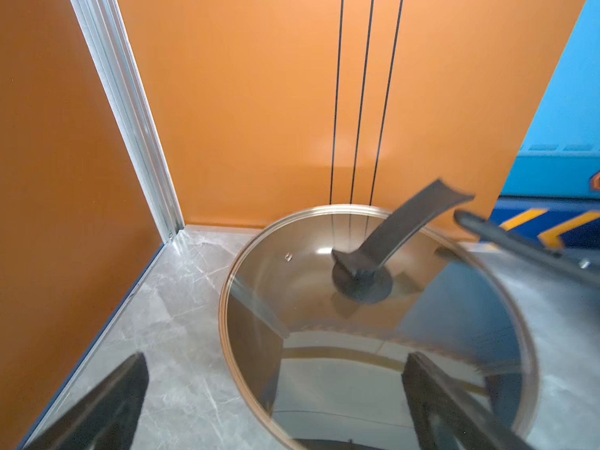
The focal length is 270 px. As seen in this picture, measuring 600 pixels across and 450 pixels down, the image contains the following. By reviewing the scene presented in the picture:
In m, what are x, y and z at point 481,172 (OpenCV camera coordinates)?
(0.293, -0.081, 0.460)

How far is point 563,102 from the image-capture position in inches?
15.52

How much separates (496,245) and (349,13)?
328 mm

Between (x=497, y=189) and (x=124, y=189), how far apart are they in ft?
2.08

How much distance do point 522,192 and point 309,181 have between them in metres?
0.35

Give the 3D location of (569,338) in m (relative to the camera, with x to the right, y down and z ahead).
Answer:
(0.333, 0.132, 0.368)

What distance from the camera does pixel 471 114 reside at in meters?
0.41

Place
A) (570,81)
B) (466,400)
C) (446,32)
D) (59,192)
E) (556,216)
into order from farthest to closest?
(556,216) → (570,81) → (446,32) → (59,192) → (466,400)

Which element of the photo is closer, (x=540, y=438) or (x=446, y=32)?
(x=540, y=438)

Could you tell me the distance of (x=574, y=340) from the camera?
0.37 metres

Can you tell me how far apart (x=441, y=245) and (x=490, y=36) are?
257 millimetres

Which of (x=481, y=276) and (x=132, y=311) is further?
(x=132, y=311)

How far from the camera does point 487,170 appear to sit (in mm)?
458

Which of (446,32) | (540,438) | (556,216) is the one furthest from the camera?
(556,216)

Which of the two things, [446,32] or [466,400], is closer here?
[466,400]

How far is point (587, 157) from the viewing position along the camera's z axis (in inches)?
17.09

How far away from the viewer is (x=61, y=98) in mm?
317

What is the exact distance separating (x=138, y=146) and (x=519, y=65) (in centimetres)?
58.7

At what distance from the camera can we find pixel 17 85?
10.50 inches

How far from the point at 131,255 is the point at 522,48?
0.65m

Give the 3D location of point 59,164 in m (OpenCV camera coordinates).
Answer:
(-0.315, -0.075, 0.321)

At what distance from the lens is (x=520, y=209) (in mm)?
492

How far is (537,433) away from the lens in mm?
292
